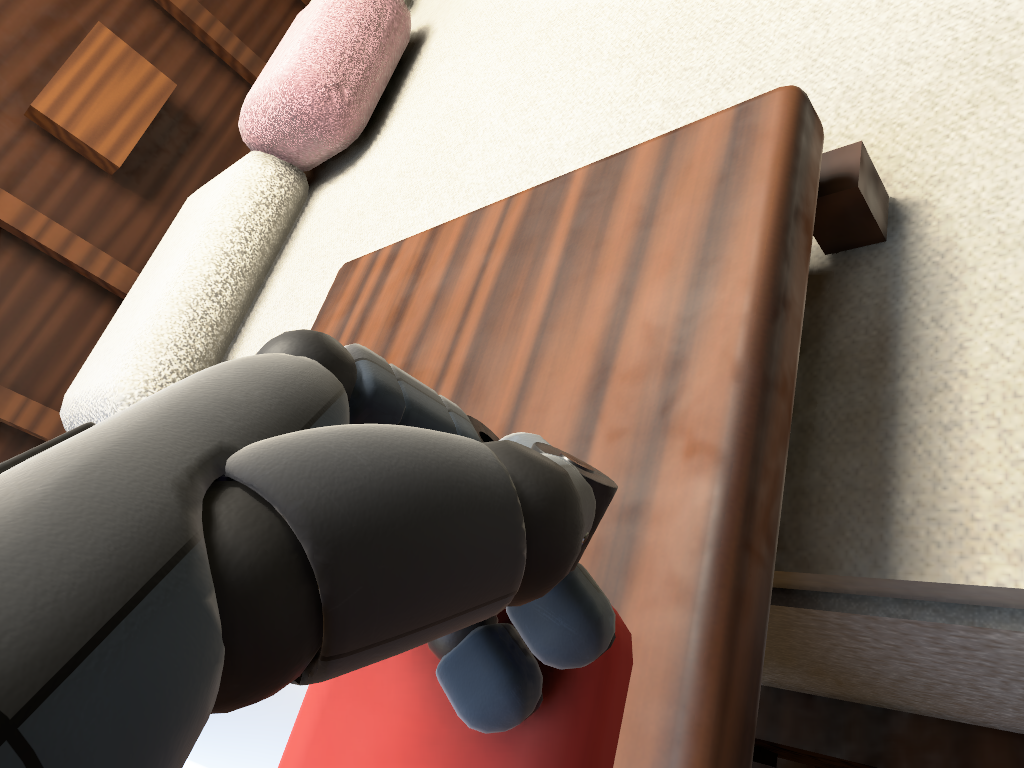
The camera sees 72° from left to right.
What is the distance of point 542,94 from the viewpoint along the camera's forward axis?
845 mm

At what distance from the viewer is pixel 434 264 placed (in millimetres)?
537

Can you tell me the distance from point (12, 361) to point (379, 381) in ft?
4.824

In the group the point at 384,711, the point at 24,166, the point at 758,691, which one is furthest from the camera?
the point at 24,166

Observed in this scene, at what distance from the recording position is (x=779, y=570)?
0.366 meters

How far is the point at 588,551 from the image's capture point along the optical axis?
11.92 inches

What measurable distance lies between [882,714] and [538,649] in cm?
58.0

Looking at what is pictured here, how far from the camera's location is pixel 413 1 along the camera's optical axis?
1494mm

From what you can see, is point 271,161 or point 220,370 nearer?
point 220,370

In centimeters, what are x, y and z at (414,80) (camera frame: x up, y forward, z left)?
(51.9, 120.6, 16.7)

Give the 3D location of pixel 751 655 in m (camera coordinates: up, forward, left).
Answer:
(-0.100, 0.261, -0.089)

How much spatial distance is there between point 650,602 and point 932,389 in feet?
0.666

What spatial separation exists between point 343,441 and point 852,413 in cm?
36.6

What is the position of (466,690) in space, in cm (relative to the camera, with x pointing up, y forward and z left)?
(-5.6, 12.9, 0.8)

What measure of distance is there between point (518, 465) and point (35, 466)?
54 mm

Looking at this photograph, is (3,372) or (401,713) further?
(3,372)

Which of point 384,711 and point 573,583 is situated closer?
point 573,583

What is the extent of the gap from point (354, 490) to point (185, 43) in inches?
73.00

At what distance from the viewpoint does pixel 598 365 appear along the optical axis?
35.9 cm

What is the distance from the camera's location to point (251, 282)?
114.9cm

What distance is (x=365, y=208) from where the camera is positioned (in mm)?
1044

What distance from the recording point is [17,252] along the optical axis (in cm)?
131.4

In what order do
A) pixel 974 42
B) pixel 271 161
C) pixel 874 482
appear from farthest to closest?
pixel 271 161 → pixel 974 42 → pixel 874 482
